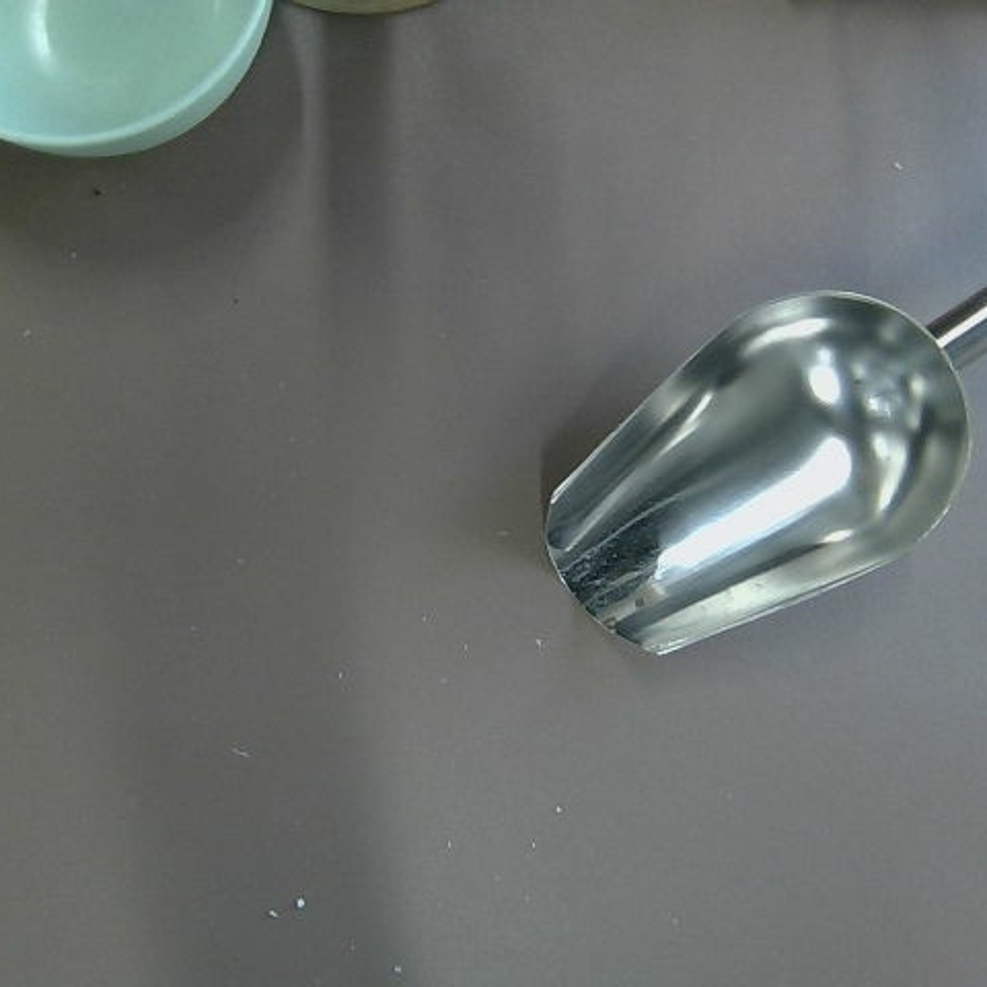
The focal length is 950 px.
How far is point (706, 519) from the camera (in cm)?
33.8
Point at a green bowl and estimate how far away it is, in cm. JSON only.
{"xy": [62, 77], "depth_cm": 34.6}
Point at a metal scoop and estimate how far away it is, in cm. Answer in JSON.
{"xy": [792, 461], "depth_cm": 33.3}
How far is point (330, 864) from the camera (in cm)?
35.7
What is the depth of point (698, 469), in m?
0.335
